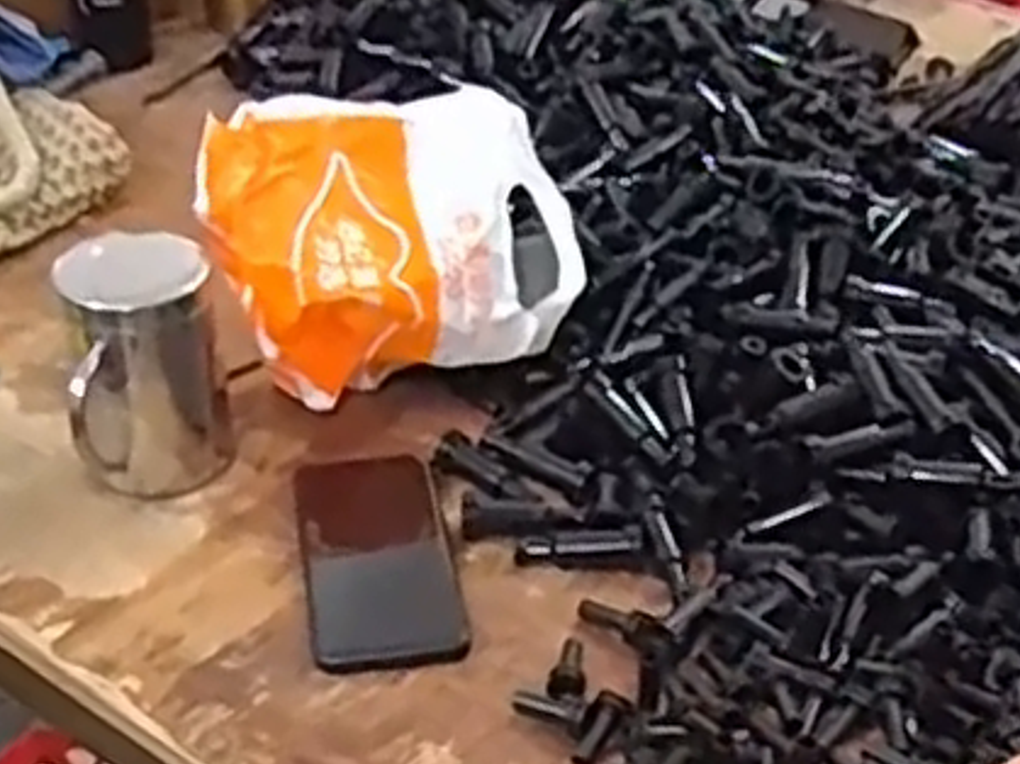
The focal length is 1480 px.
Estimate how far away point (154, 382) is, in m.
0.742
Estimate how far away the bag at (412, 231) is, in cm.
83.6
